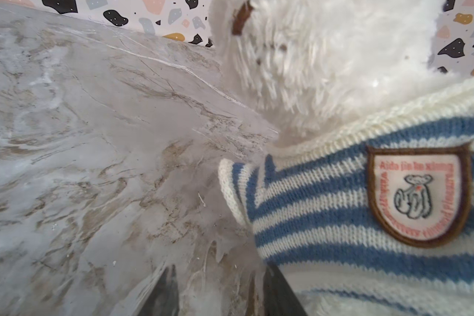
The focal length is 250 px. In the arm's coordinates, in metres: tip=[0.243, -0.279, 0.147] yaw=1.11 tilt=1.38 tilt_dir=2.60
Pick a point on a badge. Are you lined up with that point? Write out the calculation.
Badge: pixel (417, 193)
Spot straight below the gripper: below the picture
Offset right in the picture ≈ 0.059 m
Offset up in the picture ≈ 0.018 m
Picture right, in the arm's axes = (cos(yaw), sin(yaw)) = (cos(1.11), sin(1.11)) = (0.445, 0.896)
Picture up, in the arm's axes = (-sin(yaw), cos(yaw)) = (-0.896, 0.445)
Move = offset right · picture right + offset up · picture up = 0.059 · (0.445, 0.896) + 0.018 · (-0.896, 0.445) = (0.010, 0.061) m
New position = tip + move = (0.243, -0.279) + (0.010, 0.061) = (0.253, -0.218) m
Distance to move = √(0.010² + 0.061²) = 0.062 m
Lined up (within 0.02 m)? 0.062 ≥ 0.02, so no
